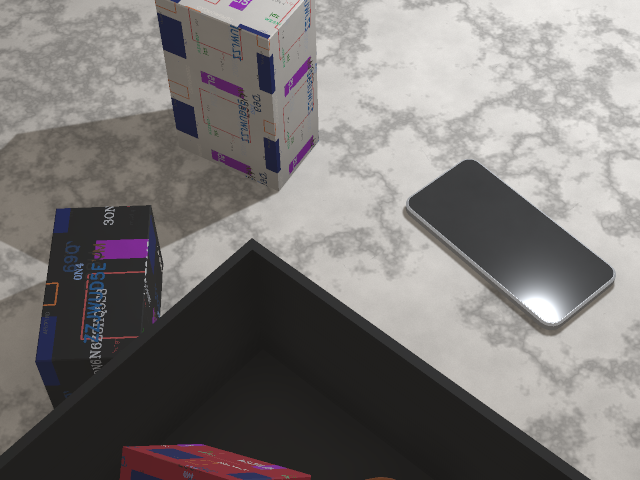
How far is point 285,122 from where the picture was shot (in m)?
0.885

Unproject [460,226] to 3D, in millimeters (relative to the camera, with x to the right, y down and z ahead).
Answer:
(107, -10, 894)

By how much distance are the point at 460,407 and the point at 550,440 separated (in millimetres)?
138

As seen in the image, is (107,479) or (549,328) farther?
(549,328)

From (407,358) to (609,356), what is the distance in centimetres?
20.7

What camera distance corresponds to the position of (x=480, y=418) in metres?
0.672

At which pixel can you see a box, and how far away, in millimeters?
(96, 292), 784 millimeters

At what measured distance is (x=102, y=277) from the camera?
0.792m

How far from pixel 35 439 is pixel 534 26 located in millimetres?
599

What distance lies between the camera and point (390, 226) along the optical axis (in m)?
0.906

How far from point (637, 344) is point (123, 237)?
0.372 metres

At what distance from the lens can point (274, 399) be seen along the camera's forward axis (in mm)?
810

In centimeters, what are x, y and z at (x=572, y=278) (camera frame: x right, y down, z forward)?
(18.6, 2.8, 86.2)

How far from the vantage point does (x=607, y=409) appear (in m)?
0.804

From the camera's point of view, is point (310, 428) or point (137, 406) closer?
point (137, 406)

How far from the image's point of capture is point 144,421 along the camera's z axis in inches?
29.72

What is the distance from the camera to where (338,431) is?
0.794m

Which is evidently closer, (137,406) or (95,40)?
(137,406)
